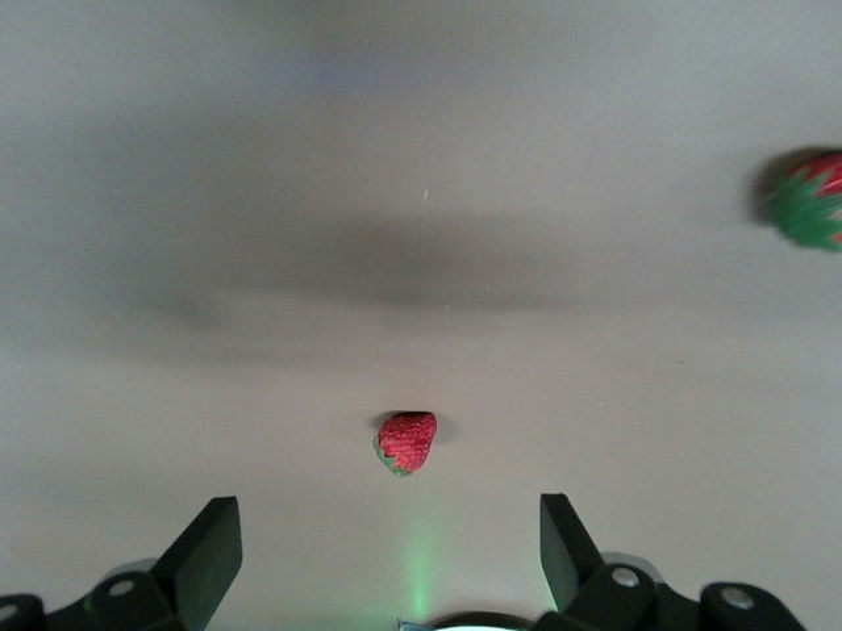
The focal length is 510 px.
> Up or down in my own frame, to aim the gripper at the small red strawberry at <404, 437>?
down
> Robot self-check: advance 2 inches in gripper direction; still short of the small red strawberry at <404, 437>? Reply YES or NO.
YES
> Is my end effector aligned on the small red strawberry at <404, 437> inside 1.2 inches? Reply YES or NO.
YES
